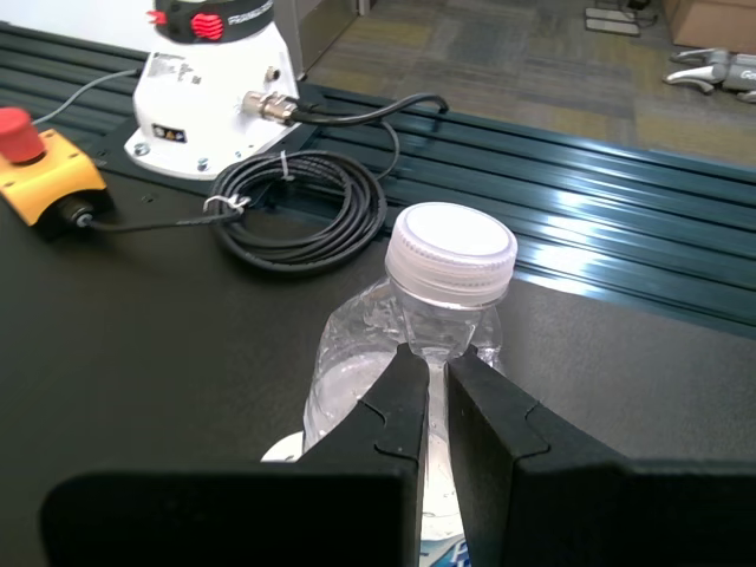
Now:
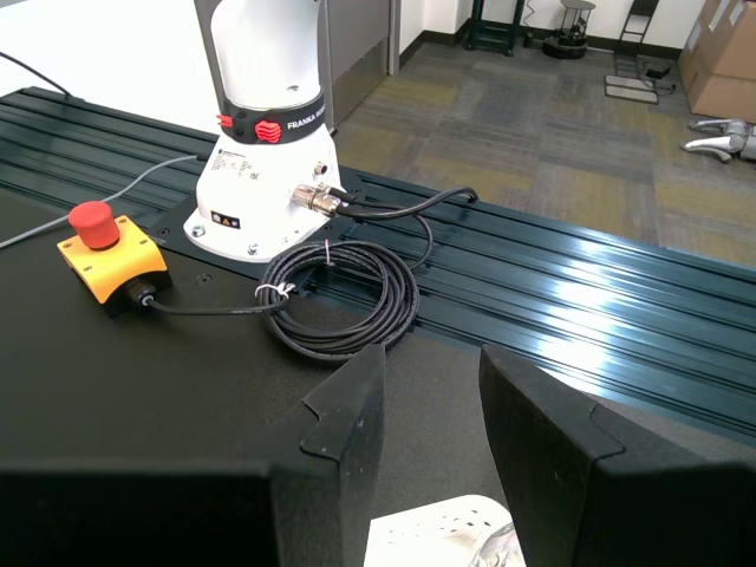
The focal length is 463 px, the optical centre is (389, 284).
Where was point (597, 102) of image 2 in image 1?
[576, 36]
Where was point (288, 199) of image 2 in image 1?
[238, 107]
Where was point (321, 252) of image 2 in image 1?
[277, 163]
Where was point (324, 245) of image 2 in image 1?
[280, 156]
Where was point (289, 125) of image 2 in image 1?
[231, 20]
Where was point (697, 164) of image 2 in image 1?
[679, 97]
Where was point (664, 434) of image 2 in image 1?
[649, 329]
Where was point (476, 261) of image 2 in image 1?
[448, 171]
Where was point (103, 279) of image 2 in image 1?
[29, 197]
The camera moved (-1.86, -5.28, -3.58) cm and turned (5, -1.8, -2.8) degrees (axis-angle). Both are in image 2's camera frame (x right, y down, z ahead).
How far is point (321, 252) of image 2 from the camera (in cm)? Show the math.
Match in image 1: (277, 163)
Lens distortion: small
Without the rotation = (277, 163) rotated by (-5, 1.8, 2.8) degrees = (299, 201)
Parallax in y = 201 - 252 = -51 px
Pixels from centre = 201 - 284 = -83 px
Depth = (focal length * move down - pixels from centre * move ahead) / parallax = (463 * (-5.28) - (-83) * (-3.58)) / (-51) = (-2444.64 - 297.14) / (-51) = -2741.78 / (-51) = 53.8 cm
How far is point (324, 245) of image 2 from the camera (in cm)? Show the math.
Match in image 1: (280, 156)
Lens distortion: small
Without the rotation = (280, 156) rotated by (-5, 1.8, 2.8) degrees = (303, 195)
Parallax in y = 195 - 245 = -50 px
Pixels from centre = 195 - 284 = -89 px
Depth = (focal length * move down - pixels from centre * move ahead) / parallax = (463 * (-5.28) - (-89) * (-3.58)) / (-50) = (-2444.64 - 318.62) / (-50) = -2763.26 / (-50) = 55.3 cm
